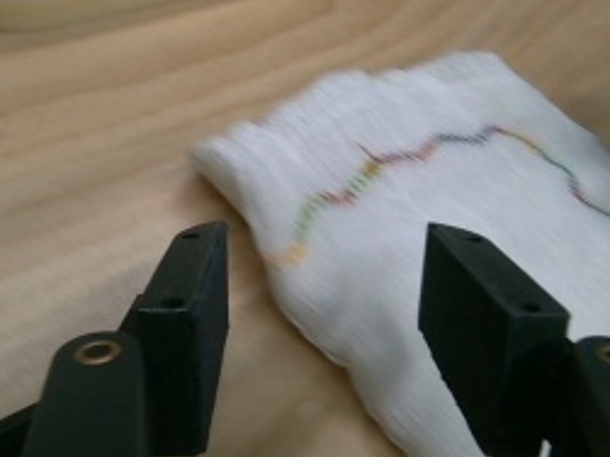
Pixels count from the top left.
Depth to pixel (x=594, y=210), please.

Close to 0.157 m.

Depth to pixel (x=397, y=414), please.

Close to 0.093 m.

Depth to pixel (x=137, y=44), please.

Close to 0.144 m.

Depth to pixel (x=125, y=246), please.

Close to 0.116 m.

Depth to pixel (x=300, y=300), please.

Close to 0.098 m.

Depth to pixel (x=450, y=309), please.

Close to 0.082 m.

